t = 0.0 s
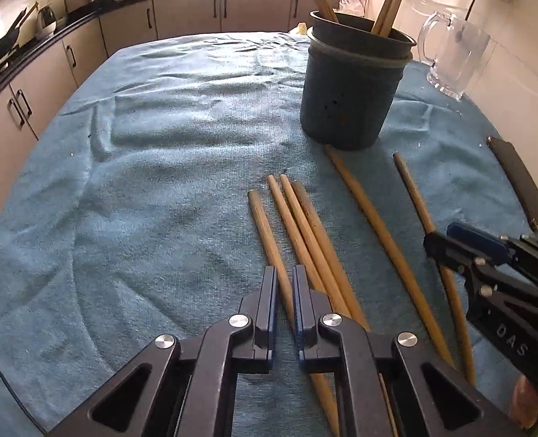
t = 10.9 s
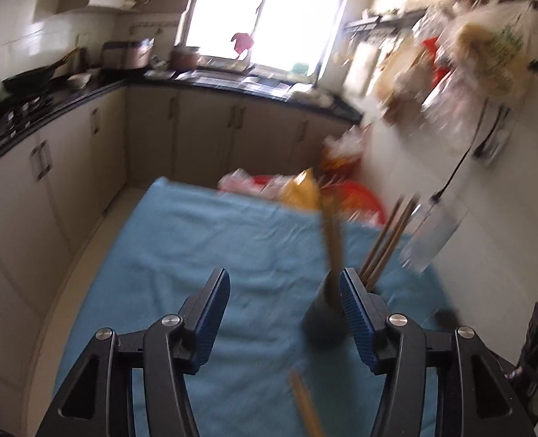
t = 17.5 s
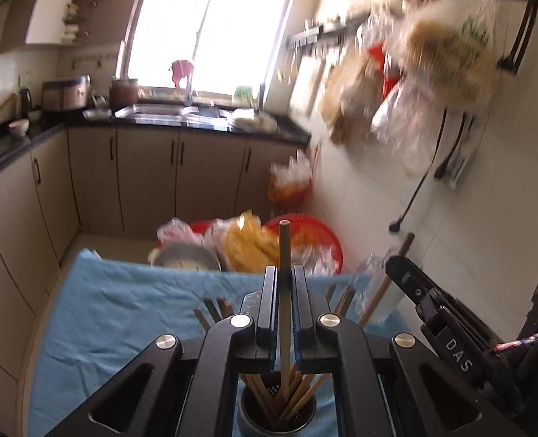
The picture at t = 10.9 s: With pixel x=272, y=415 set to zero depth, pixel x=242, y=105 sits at 40.4 inches.
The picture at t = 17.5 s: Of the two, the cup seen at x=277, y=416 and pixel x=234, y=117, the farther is pixel x=234, y=117.
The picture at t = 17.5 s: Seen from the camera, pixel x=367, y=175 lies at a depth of 31.6 inches.
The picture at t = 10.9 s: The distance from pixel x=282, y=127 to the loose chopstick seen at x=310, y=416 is 53.5 inches.
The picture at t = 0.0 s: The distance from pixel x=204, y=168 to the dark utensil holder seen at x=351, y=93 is 4.7 inches.
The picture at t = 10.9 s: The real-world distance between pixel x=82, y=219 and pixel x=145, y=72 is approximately 37.2 inches.
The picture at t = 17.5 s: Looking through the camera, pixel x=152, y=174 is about 48.9 inches away.
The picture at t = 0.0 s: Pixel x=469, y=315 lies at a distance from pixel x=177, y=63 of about 15.7 inches.
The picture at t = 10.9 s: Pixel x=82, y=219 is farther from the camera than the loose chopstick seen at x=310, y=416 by 31.4 inches.
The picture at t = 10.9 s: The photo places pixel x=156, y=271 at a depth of 13.6 inches.
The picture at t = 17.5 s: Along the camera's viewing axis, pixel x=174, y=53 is 54.6 inches out.
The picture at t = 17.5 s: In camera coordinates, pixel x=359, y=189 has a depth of 33.1 inches.
